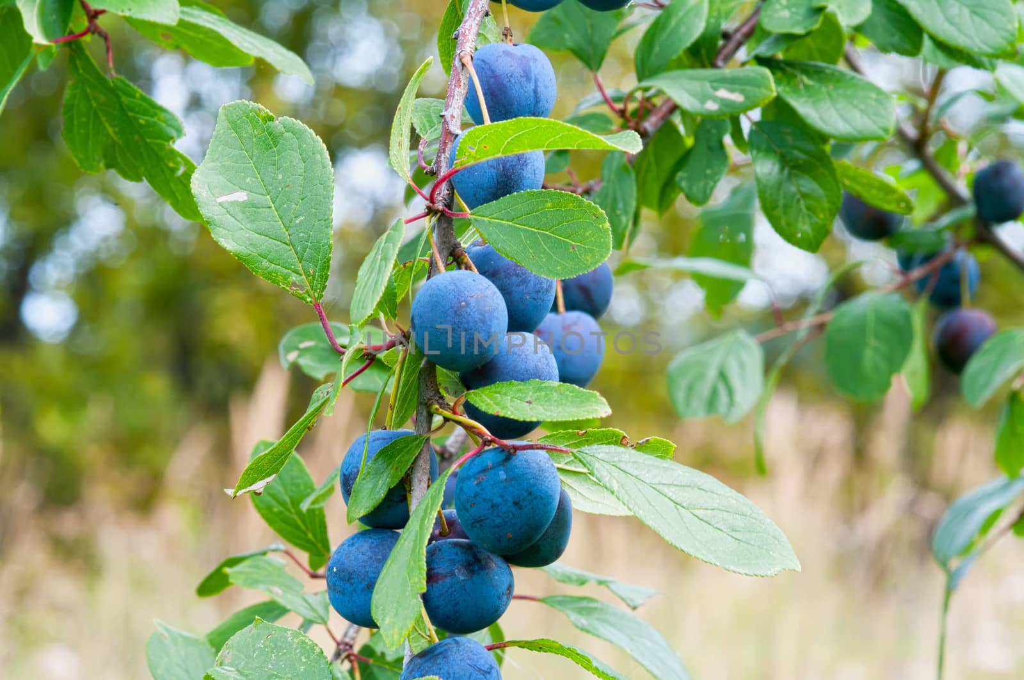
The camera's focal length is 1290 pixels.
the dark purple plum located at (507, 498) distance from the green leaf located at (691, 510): 3.5 cm
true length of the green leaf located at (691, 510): 4.4 cm
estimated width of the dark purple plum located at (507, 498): 2.0 cm
